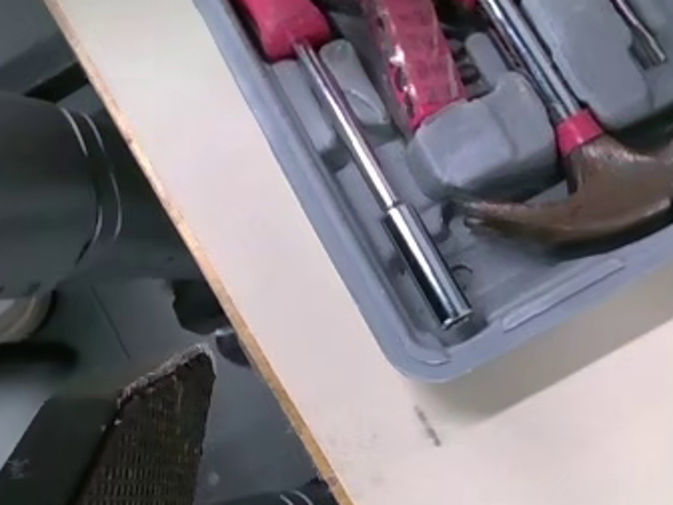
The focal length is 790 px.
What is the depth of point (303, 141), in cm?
21.3
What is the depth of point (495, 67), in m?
0.216
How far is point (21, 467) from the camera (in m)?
0.067
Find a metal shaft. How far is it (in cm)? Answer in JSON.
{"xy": [401, 221], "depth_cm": 20.6}
